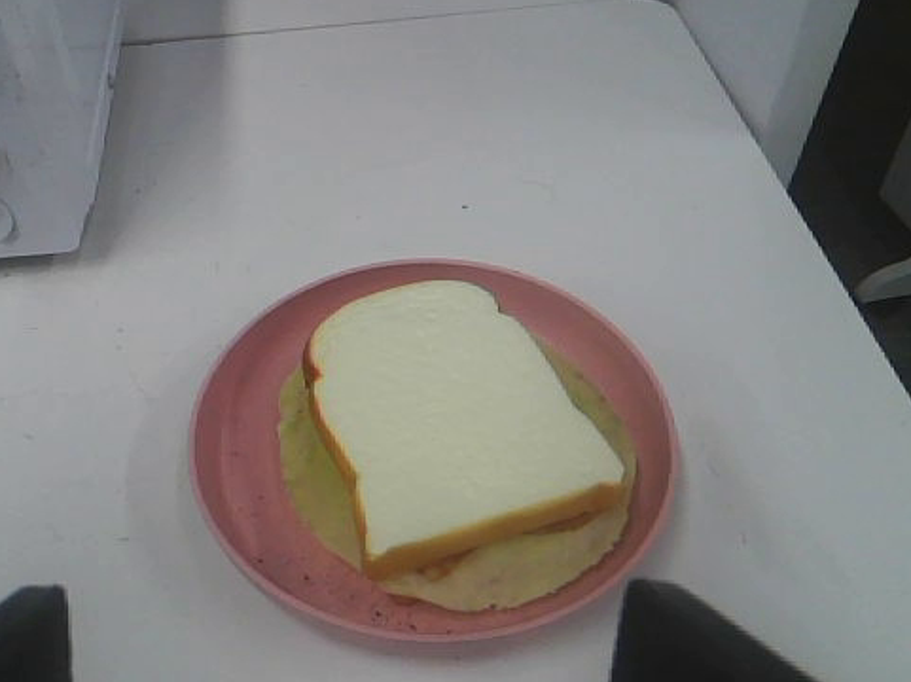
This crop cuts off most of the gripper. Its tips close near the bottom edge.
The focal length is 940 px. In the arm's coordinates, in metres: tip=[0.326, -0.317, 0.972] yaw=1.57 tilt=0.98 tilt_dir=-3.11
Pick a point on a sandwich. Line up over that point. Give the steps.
Sandwich: at (455, 421)
Spot straight below the gripper: below the picture
Offset right in the picture ~ 0.041 m
Offset up in the picture ~ 0.172 m
Picture right, in the arm's axes = (cos(yaw), sin(yaw)) = (cos(1.57), sin(1.57)) = (0.001, 1.000)
Picture up, in the arm's axes = (-sin(yaw), cos(yaw)) = (-1.000, 0.001)
Move = offset right * picture right + offset up * picture up = 0.041 * (0.001, 1.000) + 0.172 * (-1.000, 0.001) = (-0.172, 0.041) m
New position = tip + move = (0.326, -0.317) + (-0.172, 0.041) = (0.154, -0.276) m
Distance to move = sqrt((-0.172)**2 + 0.041**2) = 0.177 m
Lined up already (within 0.02 m)? 0.177 >= 0.02, so no
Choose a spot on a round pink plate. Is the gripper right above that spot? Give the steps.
Round pink plate: at (243, 485)
Spot straight below the gripper: below the picture
Offset right in the picture ~ -0.050 m
Offset up in the picture ~ 0.172 m
Picture right, in the arm's axes = (cos(yaw), sin(yaw)) = (cos(1.57), sin(1.57)) = (0.001, 1.000)
Picture up, in the arm's axes = (-sin(yaw), cos(yaw)) = (-1.000, 0.001)
Move = offset right * picture right + offset up * picture up = -0.050 * (0.001, 1.000) + 0.172 * (-1.000, 0.001) = (-0.172, -0.050) m
New position = tip + move = (0.326, -0.317) + (-0.172, -0.050) = (0.154, -0.367) m
Distance to move = sqrt((-0.172)**2 + (-0.050)**2) = 0.179 m
Lined up (within 0.02 m)? 0.179 >= 0.02, so no
